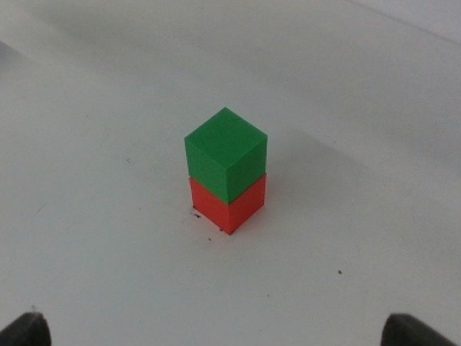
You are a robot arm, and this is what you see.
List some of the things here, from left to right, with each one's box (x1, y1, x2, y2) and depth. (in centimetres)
1. green cube: [185, 108, 268, 204]; 43.0 cm
2. red cube: [190, 174, 267, 235]; 48.0 cm

